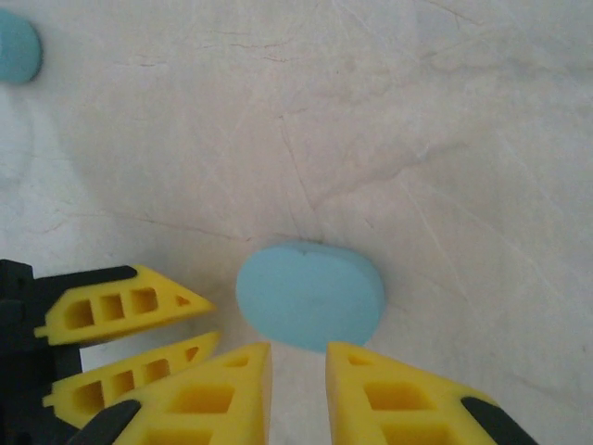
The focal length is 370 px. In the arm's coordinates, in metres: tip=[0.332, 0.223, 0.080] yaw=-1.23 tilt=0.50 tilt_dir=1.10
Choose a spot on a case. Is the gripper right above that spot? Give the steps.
Case: at (310, 295)
Spot straight below the gripper: (341, 306)
Gap right in the image ≈ -0.012 m
Gap up in the image ≈ 0.003 m
Image right, in the arm's axes = (cos(yaw), sin(yaw)) = (cos(-1.23), sin(-1.23)) = (0.334, -0.942)
Image up, in the arm's axes = (-sin(yaw), cos(yaw)) = (0.942, 0.334)
Move = gap right · image right + gap up · image up = -0.012 · (0.334, -0.942) + 0.003 · (0.942, 0.334) = (-0.001, 0.012) m
New position = tip + move = (0.332, 0.223) + (-0.001, 0.012) = (0.331, 0.235) m
Distance to move = √((-0.001)² + 0.012²) = 0.012 m
Lined up (within 0.02 m)? 0.012 < 0.02, so yes
